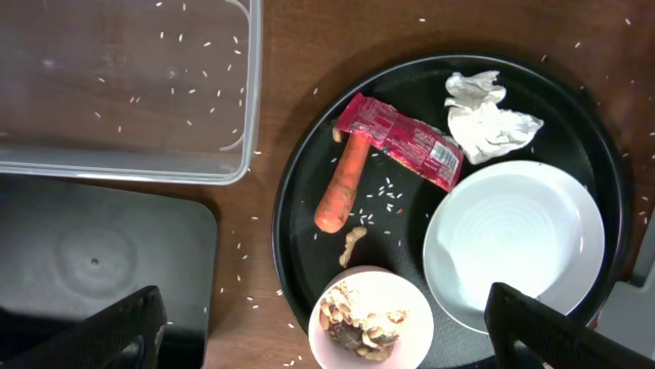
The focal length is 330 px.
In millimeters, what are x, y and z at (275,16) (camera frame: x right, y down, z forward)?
(-51, -164, 323)

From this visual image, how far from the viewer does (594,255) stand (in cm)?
34.5

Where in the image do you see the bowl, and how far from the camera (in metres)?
(370, 324), 0.339 metres

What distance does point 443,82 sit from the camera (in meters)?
0.331

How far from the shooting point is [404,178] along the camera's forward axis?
345mm

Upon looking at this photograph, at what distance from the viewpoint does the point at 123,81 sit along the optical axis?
0.327 metres

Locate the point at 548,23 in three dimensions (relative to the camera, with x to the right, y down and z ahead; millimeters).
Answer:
(220, -163, 329)

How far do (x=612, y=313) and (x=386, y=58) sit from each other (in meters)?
0.369

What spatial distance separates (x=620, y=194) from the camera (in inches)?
13.21

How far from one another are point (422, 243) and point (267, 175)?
0.585ft

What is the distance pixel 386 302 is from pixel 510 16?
1.018ft

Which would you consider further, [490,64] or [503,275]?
[503,275]

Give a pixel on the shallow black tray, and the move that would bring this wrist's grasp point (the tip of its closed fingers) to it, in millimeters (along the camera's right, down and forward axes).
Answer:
(92, 255), offset (-248, 40, 252)

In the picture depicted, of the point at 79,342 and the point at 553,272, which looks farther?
the point at 553,272

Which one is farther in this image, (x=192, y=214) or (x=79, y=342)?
(x=192, y=214)

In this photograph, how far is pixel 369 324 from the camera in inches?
13.35

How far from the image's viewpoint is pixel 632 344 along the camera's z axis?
1.108ft

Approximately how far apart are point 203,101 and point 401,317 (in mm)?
294

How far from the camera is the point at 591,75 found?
0.338 m

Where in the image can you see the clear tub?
(123, 92)
